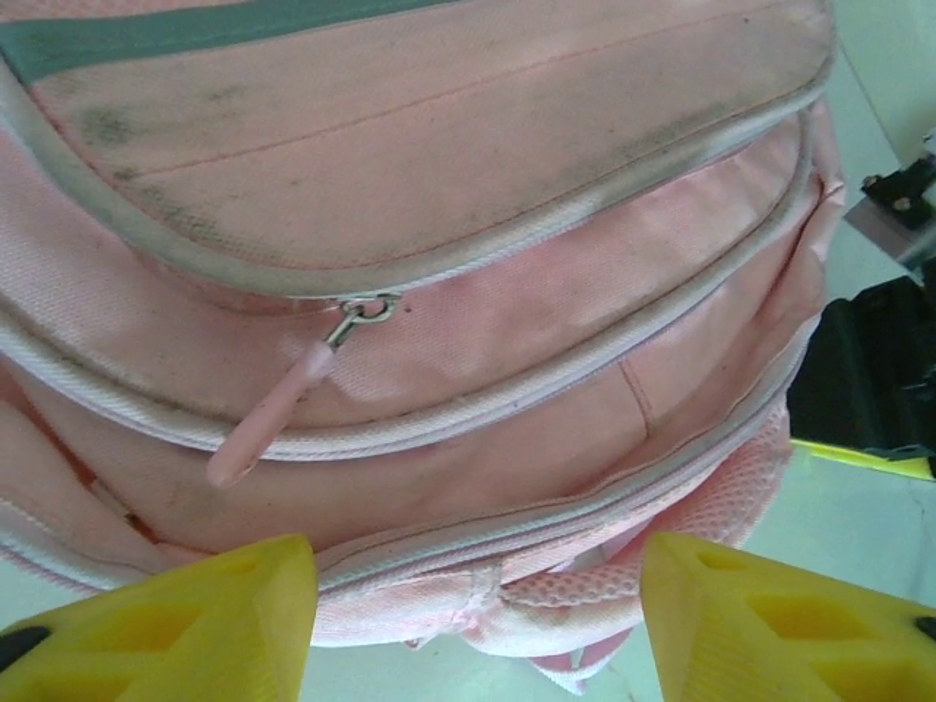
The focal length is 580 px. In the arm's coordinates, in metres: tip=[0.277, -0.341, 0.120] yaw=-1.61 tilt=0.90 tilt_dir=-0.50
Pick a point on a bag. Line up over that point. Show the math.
Bag: pixel (502, 354)
Where the gripper would land: (407, 561)
Offset right in the image ≈ 0.016 m
Offset up in the image ≈ 0.044 m
Image right, in the arm's axes = (cos(yaw), sin(yaw)) = (cos(-1.61), sin(-1.61)) = (-0.039, -0.999)
Image up, in the arm's axes = (-sin(yaw), cos(yaw)) = (0.999, -0.039)
Move = offset right × image right + offset up × image up = 0.016 × (-0.039, -0.999) + 0.044 × (0.999, -0.039) = (0.043, -0.018) m
New position = tip + move = (0.277, -0.341) + (0.043, -0.018) = (0.320, -0.359) m
Length of the move = √(0.043² + (-0.018)²) = 0.047 m
Already lined up (within 0.02 m)? 0.047 ≥ 0.02, so no
